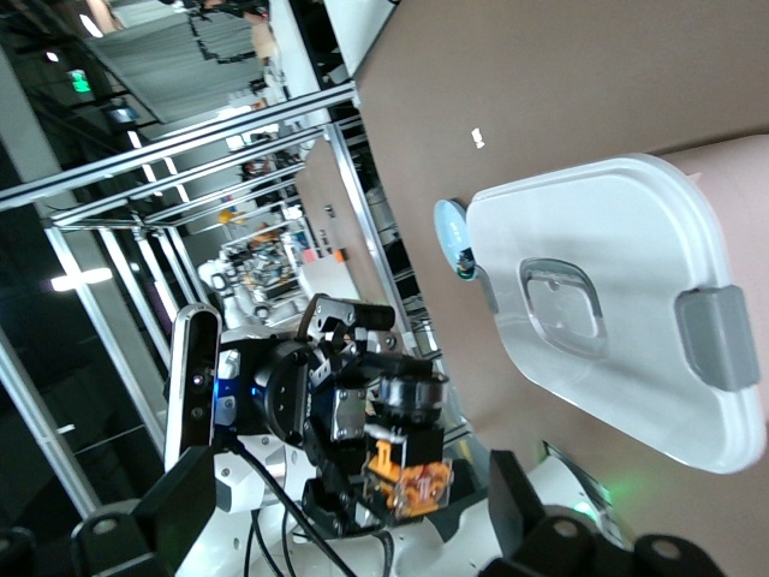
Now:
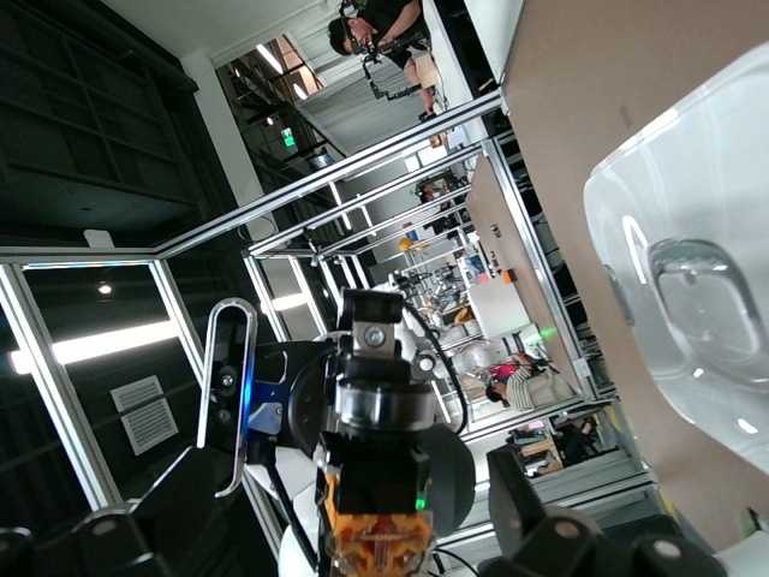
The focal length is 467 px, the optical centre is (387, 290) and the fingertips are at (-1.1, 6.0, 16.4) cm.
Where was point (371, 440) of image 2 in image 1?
[416, 416]
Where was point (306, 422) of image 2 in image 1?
[282, 410]
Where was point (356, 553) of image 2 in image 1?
[410, 493]
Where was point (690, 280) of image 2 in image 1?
[553, 287]
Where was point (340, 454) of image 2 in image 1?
[402, 428]
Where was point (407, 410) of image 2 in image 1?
[433, 394]
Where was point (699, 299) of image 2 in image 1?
[559, 300]
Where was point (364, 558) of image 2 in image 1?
[414, 496]
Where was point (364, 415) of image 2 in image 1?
[410, 399]
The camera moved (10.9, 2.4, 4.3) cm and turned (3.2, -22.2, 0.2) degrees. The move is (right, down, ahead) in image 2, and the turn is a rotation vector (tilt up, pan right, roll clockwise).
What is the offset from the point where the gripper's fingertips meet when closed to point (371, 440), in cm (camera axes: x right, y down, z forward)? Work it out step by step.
In image 1: (416, 416)
Lens distortion: small
With the camera's turn undone = (416, 416) rotated by (-3.2, 22.2, -0.2) degrees = (615, 460)
Shift in x = 615 - 371 = 244 px
Pixels from centre = 615 - 387 = 228 px
Depth = (focal length · move right - pixels from centre · move ahead) / shift = (467 · 10.9 - 228 · 4.3) / 244 = (5090.3 - 980.4) / 244 = 4109.9 / 244 = 16.8 cm
Right of the camera = (x - centre x) · depth / focal length = (371 - 387) · 16.8 / 467 = -0.6 cm
Down from the camera = (y - centre y) · depth / focal length = (440 - 290) · 16.8 / 467 = 5.4 cm
Offset = (right, down, depth) - fingertips = (-0.6, 5.4, 16.8) - (-1.1, 6.0, 16.4) = (0.5, -0.6, 0.4) cm
Is that point where the fingertips would close? yes
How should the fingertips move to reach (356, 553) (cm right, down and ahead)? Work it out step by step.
In image 1: (410, 493)
Lens distortion: small
With the camera's turn undone = (410, 493) rotated by (-3.2, 22.2, -0.2) degrees = (610, 548)
Shift in x = 610 - 356 = 254 px
Pixels from centre = 610 - 387 = 223 px
Depth = (focal length · move right - pixels from centre · move ahead) / shift = (467 · 10.9 - 223 · 4.3) / 254 = (5090.3 - 958.9) / 254 = 4131.4 / 254 = 16.3 cm
Right of the camera = (x - centre x) · depth / focal length = (356 - 387) · 16.3 / 467 = -1.1 cm
Down from the camera = (y - centre y) · depth / focal length = (553 - 290) · 16.3 / 467 = 9.2 cm
Offset = (right, down, depth) - fingertips = (-1.1, 9.2, 16.3) - (-1.1, 6.0, 16.4) = (0.0, 3.2, -0.1) cm
Is that point where the fingertips would close? no
